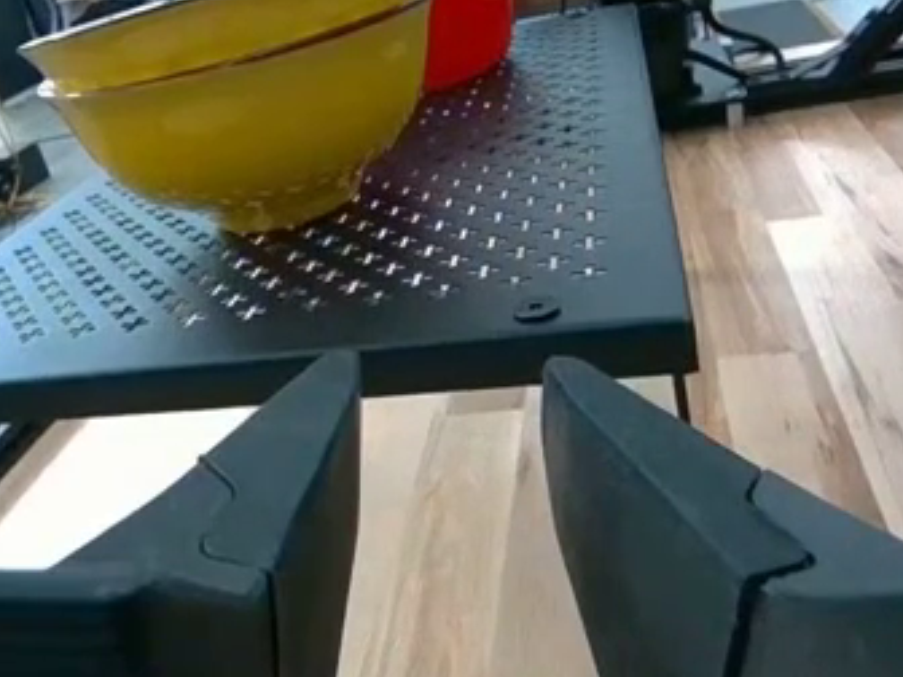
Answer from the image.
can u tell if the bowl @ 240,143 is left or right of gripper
Should be left.
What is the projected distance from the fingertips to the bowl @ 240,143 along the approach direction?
Estimated 0.130 m.
